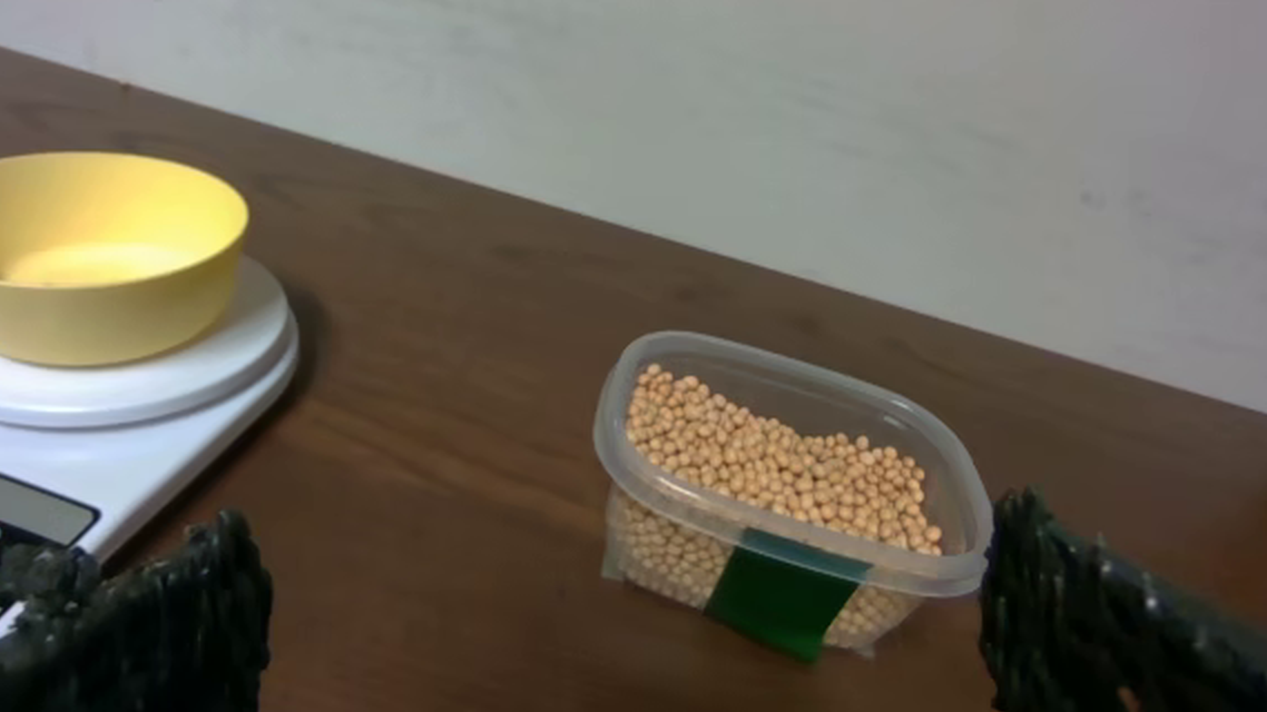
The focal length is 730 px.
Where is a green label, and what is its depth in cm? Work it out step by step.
Position in the image: (778, 597)
Opposite edges: (728, 562), (836, 614)
Span in the image = √((836 − 728)² + (614 − 562)²) = 120 px
Physical span ≈ 4.6 cm
Distance from the camera = focal length × physical span / span in the image = 730 × 4.6 / 120 = 28.0 cm
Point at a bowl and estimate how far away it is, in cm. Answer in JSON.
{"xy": [74, 248], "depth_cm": 33.2}
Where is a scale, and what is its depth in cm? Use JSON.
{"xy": [107, 379], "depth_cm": 27.9}
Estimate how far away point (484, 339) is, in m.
0.43
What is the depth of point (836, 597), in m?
0.27
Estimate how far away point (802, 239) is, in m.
0.59
